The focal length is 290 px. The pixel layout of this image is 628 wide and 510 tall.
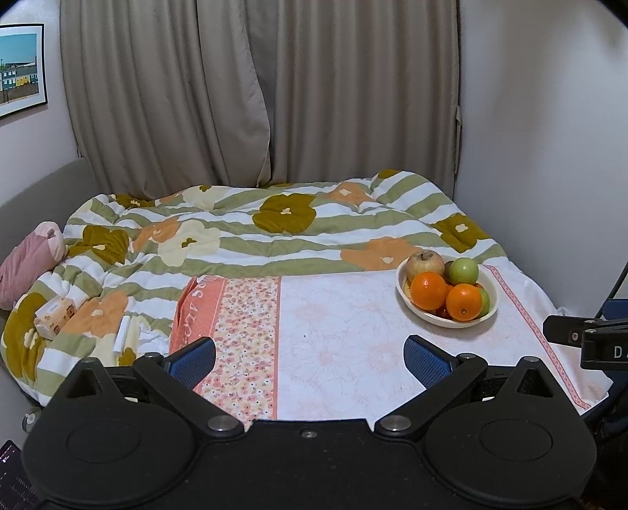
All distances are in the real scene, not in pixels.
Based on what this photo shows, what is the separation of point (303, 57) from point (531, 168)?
3.744ft

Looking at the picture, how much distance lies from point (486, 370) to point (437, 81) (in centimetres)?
166.2

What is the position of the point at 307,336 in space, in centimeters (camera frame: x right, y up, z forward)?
(-0.3, -10.1, 45.2)

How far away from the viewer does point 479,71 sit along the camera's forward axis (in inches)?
39.39

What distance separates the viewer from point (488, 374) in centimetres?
8.7

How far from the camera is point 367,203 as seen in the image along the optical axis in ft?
4.18

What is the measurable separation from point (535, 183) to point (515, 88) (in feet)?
1.39

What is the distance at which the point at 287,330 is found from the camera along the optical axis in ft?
1.53

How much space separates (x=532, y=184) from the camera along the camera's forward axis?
2.893ft

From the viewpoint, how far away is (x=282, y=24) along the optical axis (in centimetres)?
99.0

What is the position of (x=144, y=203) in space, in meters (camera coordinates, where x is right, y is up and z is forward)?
(-0.936, 0.391, 1.441)

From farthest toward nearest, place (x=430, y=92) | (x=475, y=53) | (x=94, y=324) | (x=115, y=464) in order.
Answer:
(x=430, y=92), (x=475, y=53), (x=94, y=324), (x=115, y=464)

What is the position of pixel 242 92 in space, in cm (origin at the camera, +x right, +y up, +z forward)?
(-29.8, 79.7, 110.2)

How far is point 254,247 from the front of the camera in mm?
1010

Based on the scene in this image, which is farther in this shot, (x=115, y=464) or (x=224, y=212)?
(x=224, y=212)

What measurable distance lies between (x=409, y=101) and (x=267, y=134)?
2.557 feet

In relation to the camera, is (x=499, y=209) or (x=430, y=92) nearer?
(x=499, y=209)

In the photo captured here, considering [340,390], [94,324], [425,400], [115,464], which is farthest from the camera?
[94,324]

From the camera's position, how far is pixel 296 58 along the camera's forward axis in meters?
1.14

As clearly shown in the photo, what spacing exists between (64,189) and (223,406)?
1445 millimetres

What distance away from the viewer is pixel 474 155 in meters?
1.26

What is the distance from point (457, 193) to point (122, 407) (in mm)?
1787

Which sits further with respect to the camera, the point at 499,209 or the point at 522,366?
the point at 499,209
